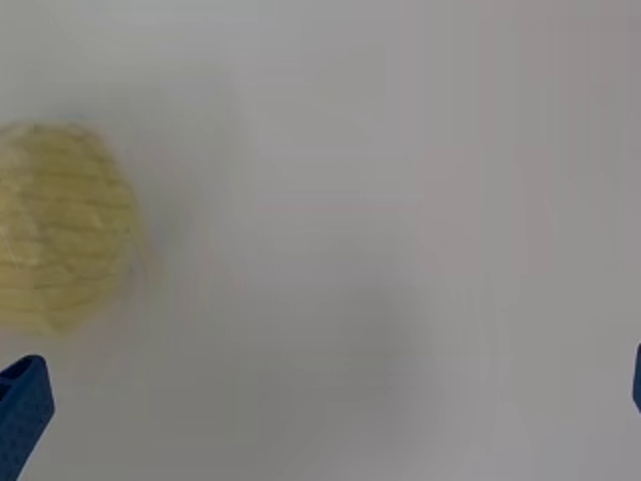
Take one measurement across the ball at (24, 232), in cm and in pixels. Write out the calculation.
True size: about 6.1 cm
Edge pixels: (24, 124), (24, 330)
Size in pixels = 330 - 124 = 206 px
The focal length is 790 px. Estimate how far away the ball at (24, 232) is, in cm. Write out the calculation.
Depth = focal length * true size / size in pixels = 790 * 6.1 / 206 = 23.4 cm
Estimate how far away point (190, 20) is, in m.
0.310
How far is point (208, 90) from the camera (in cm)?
30.0
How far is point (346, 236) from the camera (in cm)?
28.2
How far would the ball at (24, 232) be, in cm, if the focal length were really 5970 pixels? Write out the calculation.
Depth = focal length * true size / size in pixels = 5970 * 6.1 / 206 = 176.8 cm
